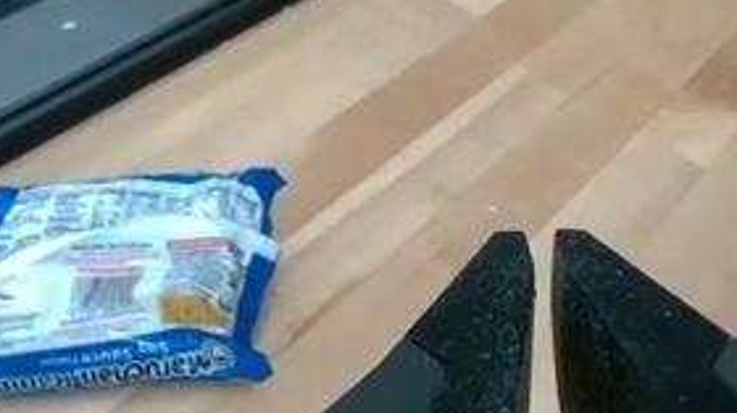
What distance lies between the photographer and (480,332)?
0.076 m

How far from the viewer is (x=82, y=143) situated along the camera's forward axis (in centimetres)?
48.6

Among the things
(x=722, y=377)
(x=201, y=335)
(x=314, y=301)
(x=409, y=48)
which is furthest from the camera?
(x=409, y=48)

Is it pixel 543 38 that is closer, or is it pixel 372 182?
pixel 372 182

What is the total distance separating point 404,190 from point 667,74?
207 millimetres

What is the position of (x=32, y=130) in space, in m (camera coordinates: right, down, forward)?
(-0.180, -0.043, 0.478)

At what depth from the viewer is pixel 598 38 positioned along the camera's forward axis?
56.5cm

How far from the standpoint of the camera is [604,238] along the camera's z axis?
45.1cm

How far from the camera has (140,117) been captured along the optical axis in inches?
19.68

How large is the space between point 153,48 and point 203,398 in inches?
8.93

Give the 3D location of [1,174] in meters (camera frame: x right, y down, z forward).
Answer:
(-0.191, -0.018, 0.468)

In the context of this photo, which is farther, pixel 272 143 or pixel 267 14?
pixel 267 14

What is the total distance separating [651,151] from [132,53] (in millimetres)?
313

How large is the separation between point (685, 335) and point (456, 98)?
0.452 m

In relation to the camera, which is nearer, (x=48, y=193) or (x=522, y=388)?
(x=522, y=388)

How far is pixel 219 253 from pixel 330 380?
0.075m

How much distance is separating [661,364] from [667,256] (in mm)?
398

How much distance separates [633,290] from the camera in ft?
0.278

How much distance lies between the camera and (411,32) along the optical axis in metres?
0.561

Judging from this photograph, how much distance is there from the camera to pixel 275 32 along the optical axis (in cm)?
55.5

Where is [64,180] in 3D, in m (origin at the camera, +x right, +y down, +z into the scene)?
(-0.159, -0.015, 0.468)

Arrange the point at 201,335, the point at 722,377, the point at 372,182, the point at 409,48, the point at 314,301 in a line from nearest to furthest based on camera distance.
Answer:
the point at 722,377 → the point at 201,335 → the point at 314,301 → the point at 372,182 → the point at 409,48

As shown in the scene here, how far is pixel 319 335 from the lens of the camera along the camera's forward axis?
1.342 feet
